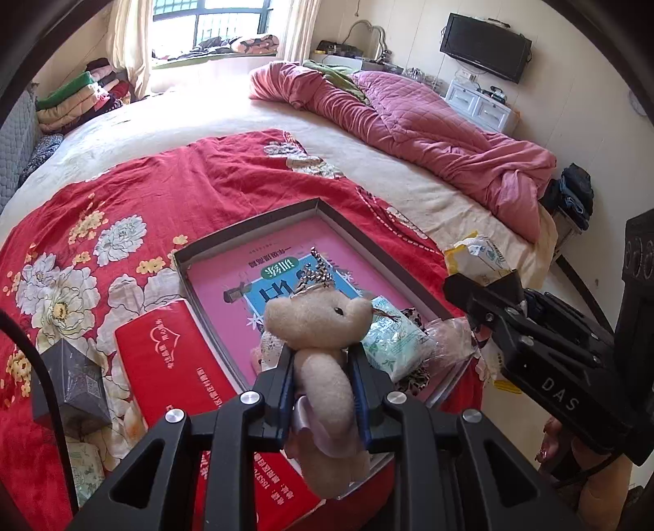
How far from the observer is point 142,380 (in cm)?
12.4

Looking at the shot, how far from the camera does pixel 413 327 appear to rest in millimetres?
209

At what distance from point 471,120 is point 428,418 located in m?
2.11

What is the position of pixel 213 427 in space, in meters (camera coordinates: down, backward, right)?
(0.046, -0.067, -0.036)

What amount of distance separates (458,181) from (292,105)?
699mm

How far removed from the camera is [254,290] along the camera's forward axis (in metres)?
0.28

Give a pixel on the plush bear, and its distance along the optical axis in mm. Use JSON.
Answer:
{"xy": [323, 339], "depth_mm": 101}

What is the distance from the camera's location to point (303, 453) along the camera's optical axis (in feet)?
0.26

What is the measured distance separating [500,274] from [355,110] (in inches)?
29.91

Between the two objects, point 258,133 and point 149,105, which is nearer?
point 258,133

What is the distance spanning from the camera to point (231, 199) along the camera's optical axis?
1.231ft

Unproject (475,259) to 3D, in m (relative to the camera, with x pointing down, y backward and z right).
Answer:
(-0.015, -0.123, 0.085)

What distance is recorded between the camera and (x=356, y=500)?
16.7 centimetres

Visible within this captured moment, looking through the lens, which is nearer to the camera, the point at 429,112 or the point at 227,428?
the point at 227,428

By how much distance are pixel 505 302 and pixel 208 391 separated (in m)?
0.18

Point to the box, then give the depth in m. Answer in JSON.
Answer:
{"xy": [245, 229], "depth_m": 0.310}

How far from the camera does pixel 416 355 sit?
0.642 ft

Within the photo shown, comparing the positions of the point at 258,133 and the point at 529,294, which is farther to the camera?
the point at 258,133

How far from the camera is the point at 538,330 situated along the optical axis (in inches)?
3.23
